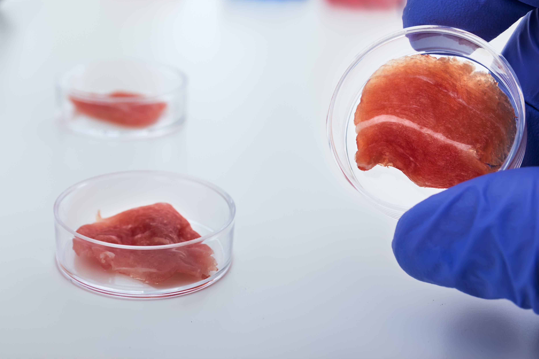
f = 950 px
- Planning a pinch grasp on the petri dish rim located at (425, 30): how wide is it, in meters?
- Roughly 0.053 m.
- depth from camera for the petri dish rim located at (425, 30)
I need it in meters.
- The camera is 0.259 m from the petri dish rim located at (425, 30).
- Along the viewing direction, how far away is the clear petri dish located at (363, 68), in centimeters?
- I'd estimate 26.6 cm.
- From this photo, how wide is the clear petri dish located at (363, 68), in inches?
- The clear petri dish located at (363, 68): about 2.1 in.
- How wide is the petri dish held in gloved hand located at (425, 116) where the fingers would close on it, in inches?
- I'd say 2.1 in.
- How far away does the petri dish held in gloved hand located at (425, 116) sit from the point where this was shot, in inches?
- 10.1 in, roughly.
